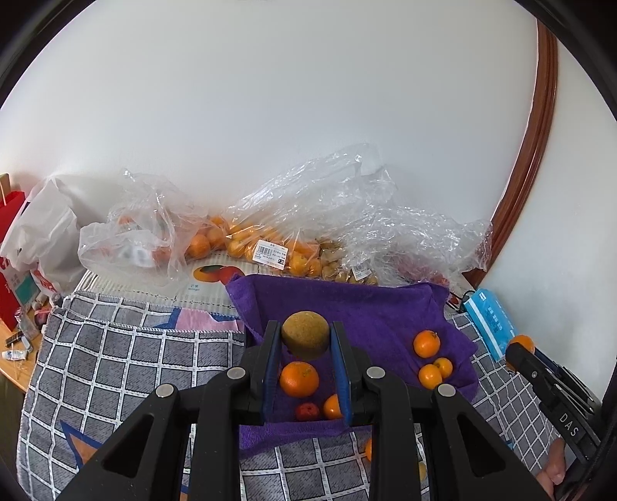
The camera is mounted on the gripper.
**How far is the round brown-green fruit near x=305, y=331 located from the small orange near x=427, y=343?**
27.6 cm

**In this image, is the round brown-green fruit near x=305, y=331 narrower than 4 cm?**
yep

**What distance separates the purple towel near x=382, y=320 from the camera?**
35.3 cm

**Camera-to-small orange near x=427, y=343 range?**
30.1 cm

